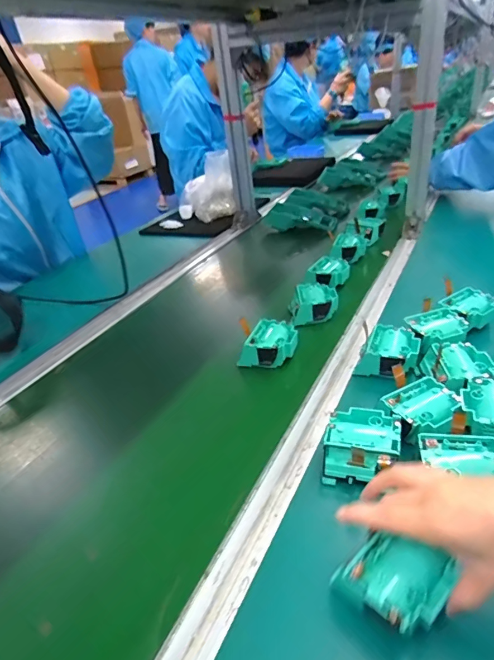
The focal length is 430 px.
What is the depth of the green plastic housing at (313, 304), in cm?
73.0
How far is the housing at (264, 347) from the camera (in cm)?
63.3
